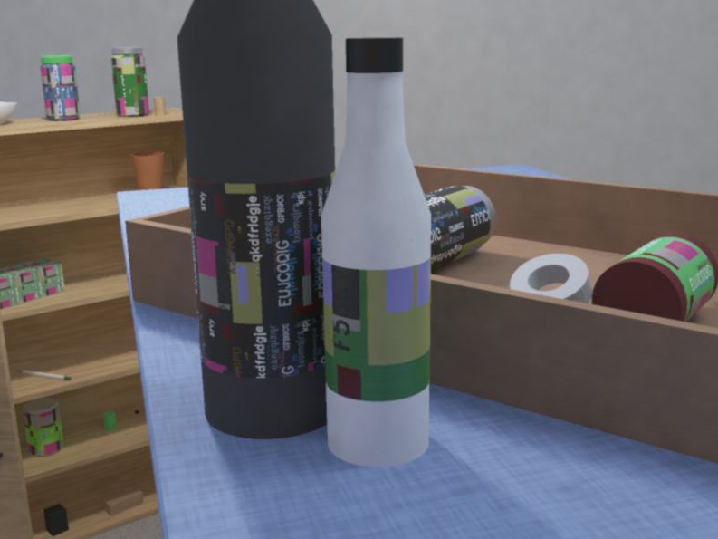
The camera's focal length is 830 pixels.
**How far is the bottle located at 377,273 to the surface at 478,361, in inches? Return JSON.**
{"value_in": 5.6}

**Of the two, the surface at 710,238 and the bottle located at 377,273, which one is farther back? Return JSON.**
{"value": "surface at 710,238"}

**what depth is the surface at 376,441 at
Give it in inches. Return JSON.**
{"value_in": 18.0}

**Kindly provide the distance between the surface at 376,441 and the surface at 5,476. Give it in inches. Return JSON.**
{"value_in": 47.0}

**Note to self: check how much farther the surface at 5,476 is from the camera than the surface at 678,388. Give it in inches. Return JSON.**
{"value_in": 38.4}

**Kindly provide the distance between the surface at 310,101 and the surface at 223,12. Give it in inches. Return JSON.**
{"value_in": 2.5}

